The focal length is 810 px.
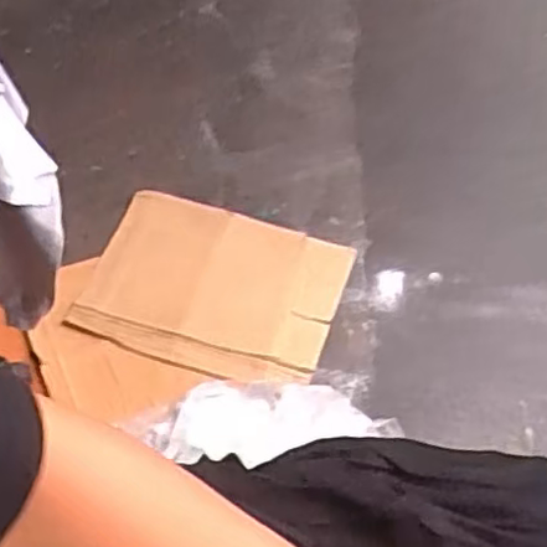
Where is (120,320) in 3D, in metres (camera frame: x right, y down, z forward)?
(-0.308, 0.097, 1.609)

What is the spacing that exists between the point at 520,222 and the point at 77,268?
3.237 feet

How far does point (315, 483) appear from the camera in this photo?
0.557 meters

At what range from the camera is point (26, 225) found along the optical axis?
115.4 cm

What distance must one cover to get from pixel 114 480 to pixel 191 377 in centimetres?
122.6

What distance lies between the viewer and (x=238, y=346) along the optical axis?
63.35 inches

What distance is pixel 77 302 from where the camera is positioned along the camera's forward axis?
5.338ft

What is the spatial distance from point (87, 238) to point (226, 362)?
1.614ft

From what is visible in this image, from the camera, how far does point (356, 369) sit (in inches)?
64.15

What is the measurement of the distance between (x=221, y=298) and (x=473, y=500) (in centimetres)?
115.8

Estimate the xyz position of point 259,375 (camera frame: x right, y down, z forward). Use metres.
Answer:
(-0.029, 0.199, 1.557)

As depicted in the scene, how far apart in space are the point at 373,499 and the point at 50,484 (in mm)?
294

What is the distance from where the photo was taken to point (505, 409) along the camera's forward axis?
5.278ft

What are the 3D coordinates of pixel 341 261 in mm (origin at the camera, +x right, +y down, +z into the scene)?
(140, -19, 1787)

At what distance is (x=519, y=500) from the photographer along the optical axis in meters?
0.584

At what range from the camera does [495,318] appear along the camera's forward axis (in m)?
1.748

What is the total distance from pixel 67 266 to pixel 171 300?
0.240 metres

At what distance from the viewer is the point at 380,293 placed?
5.791ft
